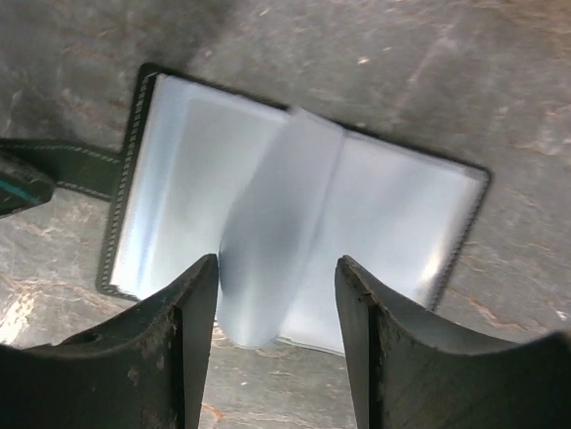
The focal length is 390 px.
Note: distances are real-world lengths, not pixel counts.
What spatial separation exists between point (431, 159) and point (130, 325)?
0.467 feet

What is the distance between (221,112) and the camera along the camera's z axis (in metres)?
0.16

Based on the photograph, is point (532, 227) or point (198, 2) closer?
point (198, 2)

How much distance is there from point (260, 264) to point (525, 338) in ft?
0.47

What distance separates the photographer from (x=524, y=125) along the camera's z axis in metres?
0.17

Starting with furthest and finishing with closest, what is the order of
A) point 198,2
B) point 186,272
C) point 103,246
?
1. point 103,246
2. point 198,2
3. point 186,272

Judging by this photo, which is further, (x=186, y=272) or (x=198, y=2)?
(x=198, y=2)

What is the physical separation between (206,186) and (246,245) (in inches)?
1.19

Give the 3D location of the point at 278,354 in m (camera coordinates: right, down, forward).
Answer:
(-0.003, 0.070, 0.192)

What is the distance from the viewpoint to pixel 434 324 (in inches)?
3.27

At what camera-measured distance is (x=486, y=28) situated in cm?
16.1

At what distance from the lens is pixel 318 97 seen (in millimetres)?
164

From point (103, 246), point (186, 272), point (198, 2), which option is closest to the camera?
point (186, 272)

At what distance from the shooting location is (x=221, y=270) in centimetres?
16.8

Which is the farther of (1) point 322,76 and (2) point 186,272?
(1) point 322,76

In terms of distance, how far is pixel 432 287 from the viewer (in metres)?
0.19

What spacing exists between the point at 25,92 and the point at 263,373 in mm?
166

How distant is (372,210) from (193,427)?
10.7 cm

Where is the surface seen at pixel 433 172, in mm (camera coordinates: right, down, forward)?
(66, -18, 174)

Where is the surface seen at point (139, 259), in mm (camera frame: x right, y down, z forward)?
(-66, 20, 174)

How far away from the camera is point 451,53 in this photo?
163mm

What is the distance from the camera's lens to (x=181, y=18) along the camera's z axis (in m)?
0.15

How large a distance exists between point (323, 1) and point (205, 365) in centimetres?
14.4
